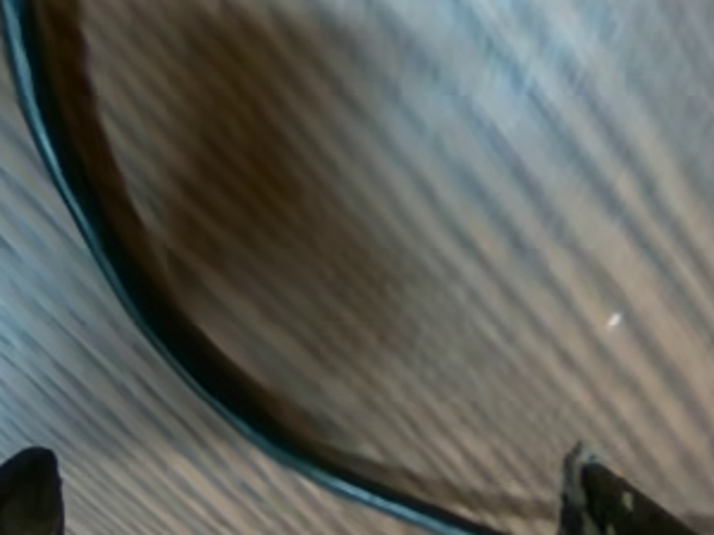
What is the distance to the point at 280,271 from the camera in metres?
0.12

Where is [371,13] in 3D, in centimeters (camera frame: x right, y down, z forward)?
(0.2, -3.6, 10.7)

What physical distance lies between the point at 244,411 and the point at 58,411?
3.0 centimetres

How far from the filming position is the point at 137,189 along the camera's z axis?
0.367 ft

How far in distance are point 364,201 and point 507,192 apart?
23 millimetres

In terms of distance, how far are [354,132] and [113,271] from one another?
0.138 ft

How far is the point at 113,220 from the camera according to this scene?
0.11 meters

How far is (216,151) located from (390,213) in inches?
1.12

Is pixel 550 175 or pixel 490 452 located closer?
pixel 550 175

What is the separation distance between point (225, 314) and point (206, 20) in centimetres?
4.6

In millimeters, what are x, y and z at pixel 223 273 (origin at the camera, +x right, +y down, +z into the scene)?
(-21, 1, 120)

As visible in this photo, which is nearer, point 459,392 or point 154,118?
point 154,118

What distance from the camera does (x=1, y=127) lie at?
105mm

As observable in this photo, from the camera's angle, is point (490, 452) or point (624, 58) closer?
point (624, 58)

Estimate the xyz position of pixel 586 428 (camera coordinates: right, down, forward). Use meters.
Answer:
(0.042, 0.029, 0.146)

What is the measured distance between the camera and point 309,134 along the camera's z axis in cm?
11.3

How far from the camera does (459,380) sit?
0.447 ft

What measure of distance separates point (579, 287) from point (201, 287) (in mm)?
62

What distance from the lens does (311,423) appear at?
0.14m

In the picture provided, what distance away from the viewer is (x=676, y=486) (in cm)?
15.6

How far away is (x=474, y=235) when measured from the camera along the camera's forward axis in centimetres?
12.5
